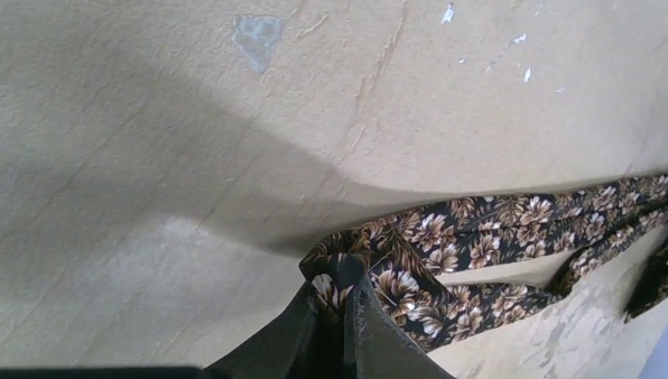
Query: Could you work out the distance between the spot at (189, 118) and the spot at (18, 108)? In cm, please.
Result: about 4.2cm
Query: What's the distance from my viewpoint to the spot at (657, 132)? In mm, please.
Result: about 372mm
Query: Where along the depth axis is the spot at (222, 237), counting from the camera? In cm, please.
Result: about 16.9cm
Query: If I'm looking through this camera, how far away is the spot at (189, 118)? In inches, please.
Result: about 5.8in
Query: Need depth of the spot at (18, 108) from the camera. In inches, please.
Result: about 4.8in
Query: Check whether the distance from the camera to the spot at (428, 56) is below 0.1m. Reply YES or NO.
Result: NO
